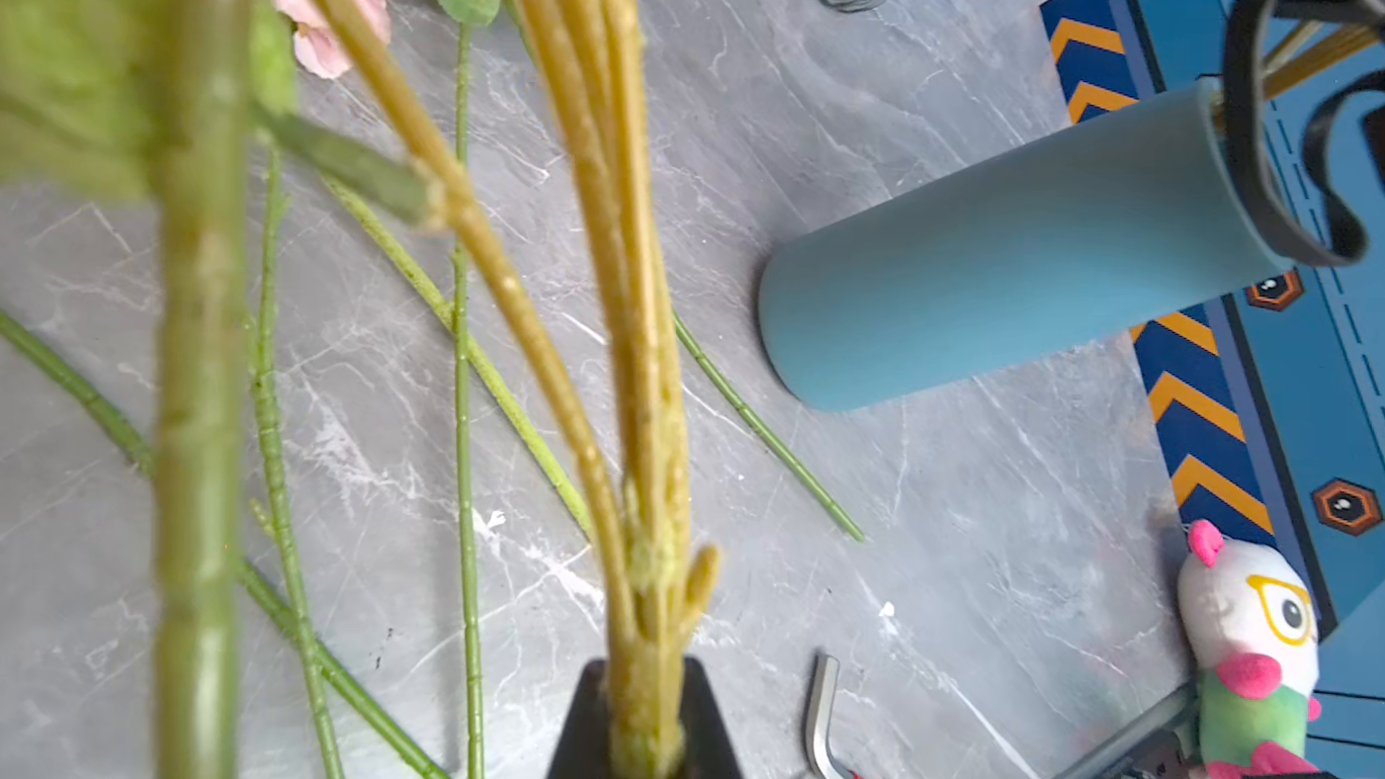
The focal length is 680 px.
**Of left or right, which half of the picture lacks the light-blue cylindrical vase?**
left

**To reach the light-blue cylindrical vase from the image centre, should the gripper move away from or towards the image's left edge?**
away from

